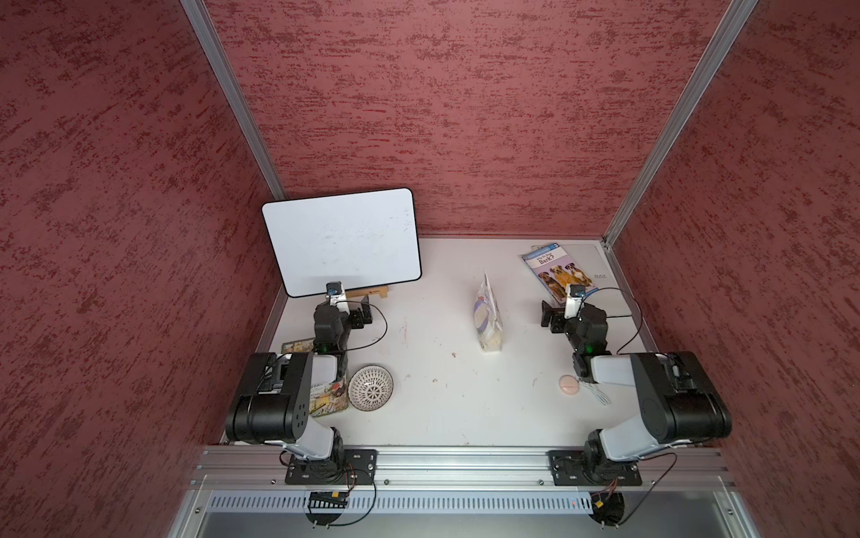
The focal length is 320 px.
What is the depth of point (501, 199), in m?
1.144
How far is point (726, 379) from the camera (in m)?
0.760
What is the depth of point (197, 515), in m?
0.697
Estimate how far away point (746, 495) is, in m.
0.709
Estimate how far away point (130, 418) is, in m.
0.587
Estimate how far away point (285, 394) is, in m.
0.464
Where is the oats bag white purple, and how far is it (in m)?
(488, 326), 0.868 m
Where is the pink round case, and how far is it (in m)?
(569, 384), 0.872 m
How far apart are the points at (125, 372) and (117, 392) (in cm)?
3.3
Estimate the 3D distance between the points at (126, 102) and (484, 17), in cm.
72.8
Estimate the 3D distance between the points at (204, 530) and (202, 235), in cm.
64.1
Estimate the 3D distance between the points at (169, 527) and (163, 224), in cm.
63.5
